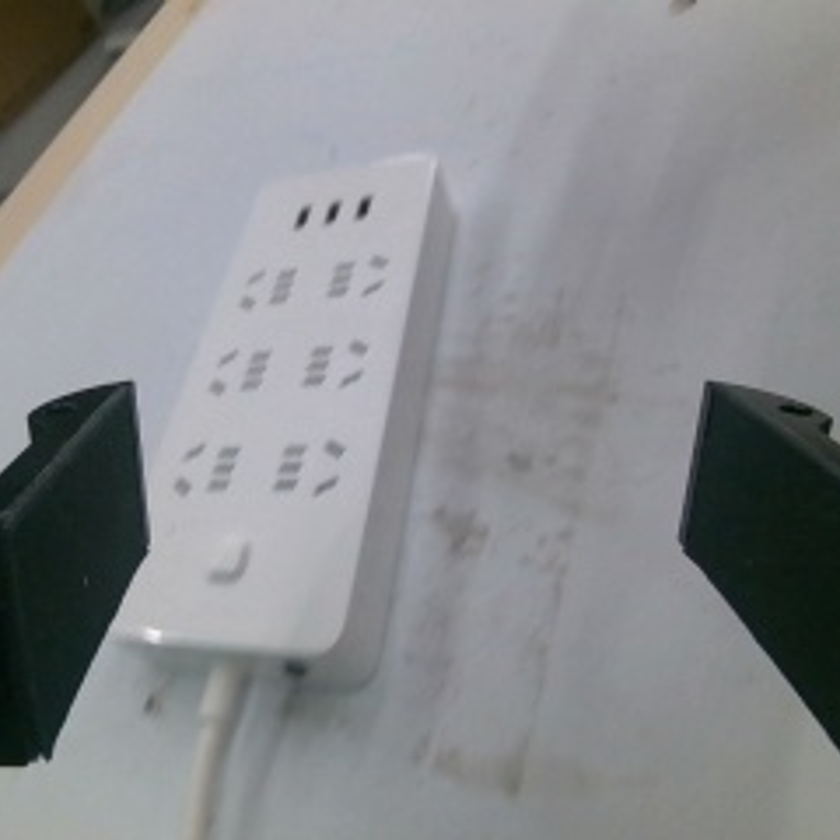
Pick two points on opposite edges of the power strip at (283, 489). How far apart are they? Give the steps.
Physical size ~ 9.0 cm
Endpoints: (159, 459), (404, 519)
Apparent size = sqrt((404 - 159)**2 + (519 - 459)**2) = 252 px
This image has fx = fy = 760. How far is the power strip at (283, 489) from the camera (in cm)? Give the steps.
Depth = focal length * physical size / apparent size = 760 * 9.0 / 252 = 27.1 cm
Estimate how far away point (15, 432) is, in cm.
35.8
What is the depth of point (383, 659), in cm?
23.0
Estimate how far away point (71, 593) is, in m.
0.084
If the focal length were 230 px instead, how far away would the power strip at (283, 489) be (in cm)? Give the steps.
Depth = focal length * physical size / apparent size = 230 * 9.0 / 252 = 8.2 cm
